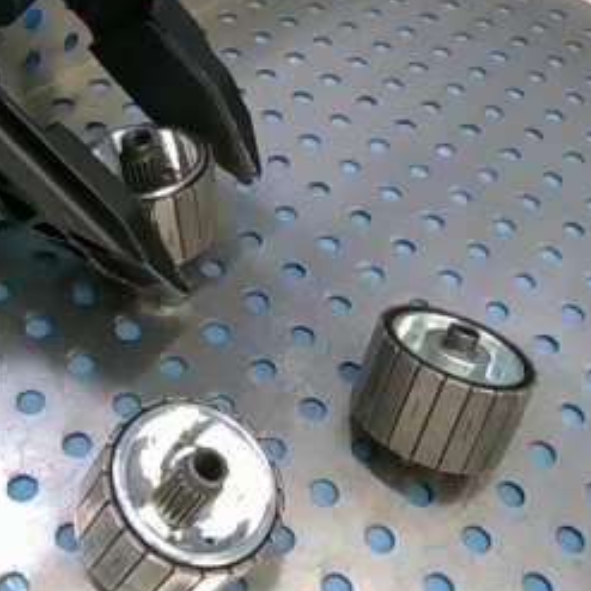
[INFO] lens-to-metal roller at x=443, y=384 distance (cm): 18.9
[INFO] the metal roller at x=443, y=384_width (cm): 3.3
